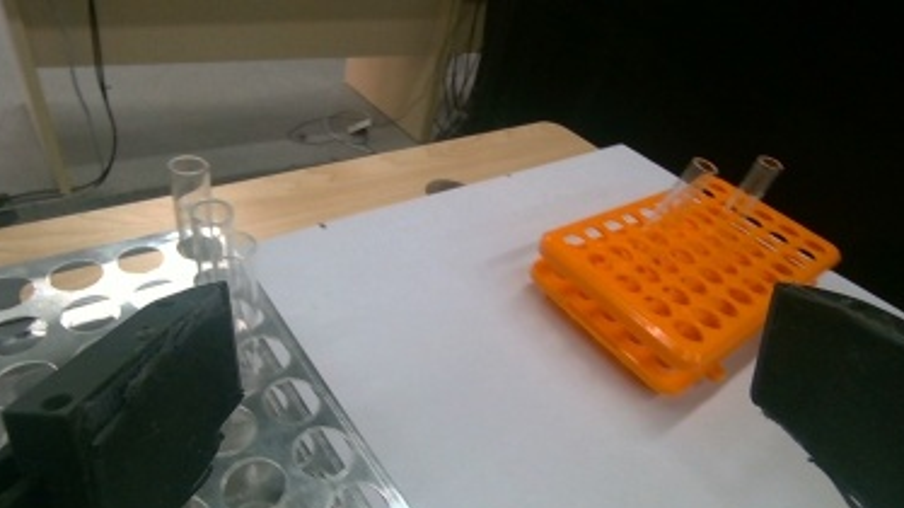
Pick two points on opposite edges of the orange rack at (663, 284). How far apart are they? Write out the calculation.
True size: about 12.7 cm
Edge pixels: (626, 205), (752, 332)
Size in pixels = sqrt((752 - 626)^2 + (332 - 205)^2) = 179 px
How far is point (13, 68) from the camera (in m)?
1.833
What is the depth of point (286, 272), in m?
0.338
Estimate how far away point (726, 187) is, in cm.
46.2
